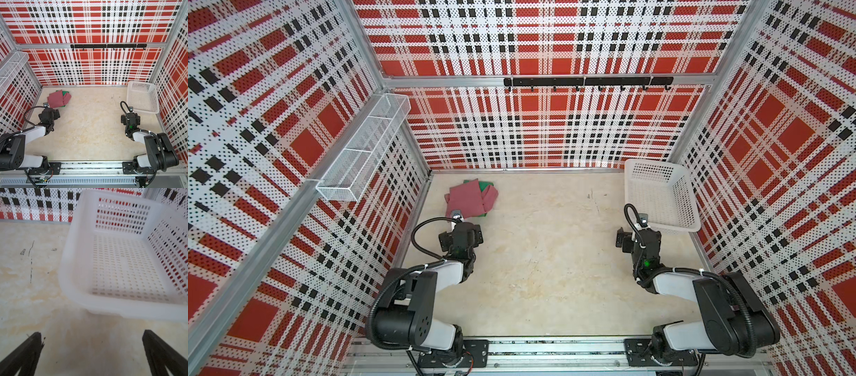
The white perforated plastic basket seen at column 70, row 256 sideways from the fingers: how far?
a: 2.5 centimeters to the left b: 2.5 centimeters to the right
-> a: 2.5 centimeters to the left
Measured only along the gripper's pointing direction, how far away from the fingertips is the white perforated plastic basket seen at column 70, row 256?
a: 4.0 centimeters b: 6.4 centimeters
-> b: 6.4 centimeters
